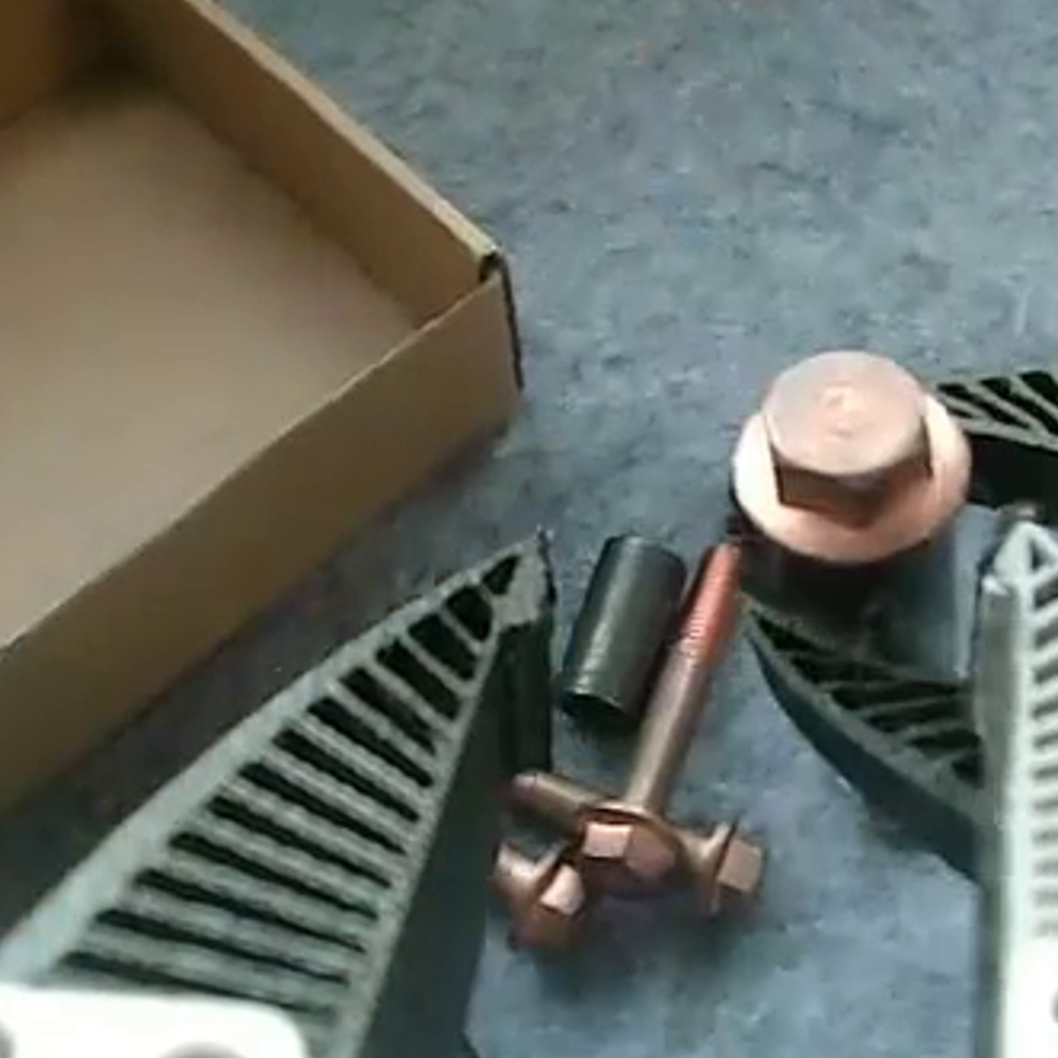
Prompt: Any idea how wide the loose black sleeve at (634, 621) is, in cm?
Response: 1.7cm

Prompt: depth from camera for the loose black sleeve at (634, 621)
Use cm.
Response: 27.4cm

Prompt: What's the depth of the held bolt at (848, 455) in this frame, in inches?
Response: 4.8in

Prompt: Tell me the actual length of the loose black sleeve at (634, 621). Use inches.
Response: 1.5in

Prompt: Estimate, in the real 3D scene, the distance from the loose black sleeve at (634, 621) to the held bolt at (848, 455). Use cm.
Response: 15.8cm

